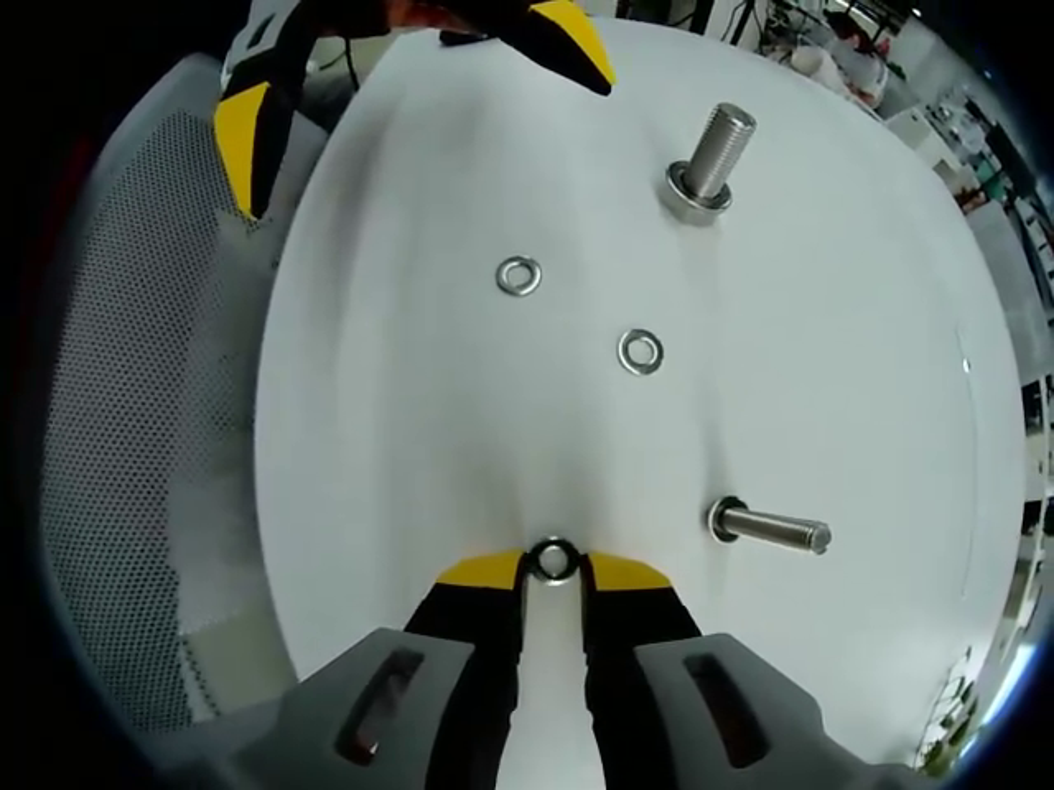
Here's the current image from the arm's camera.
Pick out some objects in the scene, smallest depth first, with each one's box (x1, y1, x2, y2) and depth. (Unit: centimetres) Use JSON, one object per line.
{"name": "silver metal bolt", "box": [707, 497, 832, 555], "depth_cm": 11.4}
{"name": "silver metal bolt", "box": [664, 102, 756, 225], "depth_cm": 13.3}

